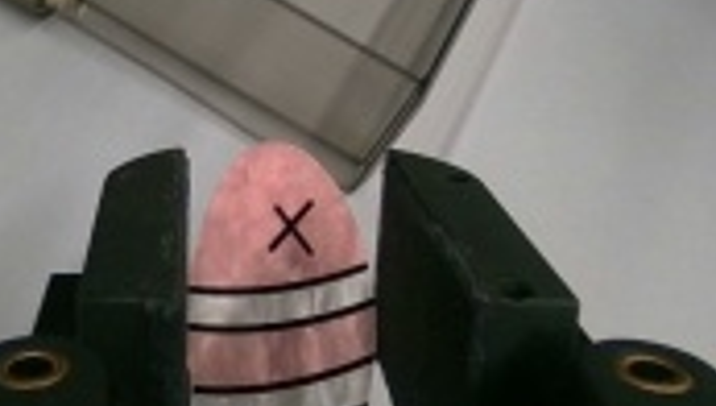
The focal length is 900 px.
Question: How far is the pink fish at (279, 391) from the surface at (618, 130) (m)?
Answer: 0.134 meters.

Question: Tell me the distance between the surface at (18, 271) and the surface at (684, 234). I need it in m.
Answer: 0.131 meters.

Question: depth from camera for the pink fish at (279, 391)
I need it in m.
Answer: 0.089 meters.

Question: Between the surface at (564, 312) and the surface at (225, 292), what's the distance (m)?
Answer: 0.035 meters.

Question: Could you estimate how far the surface at (684, 188) is from the camera (m)?
Answer: 0.201 meters.

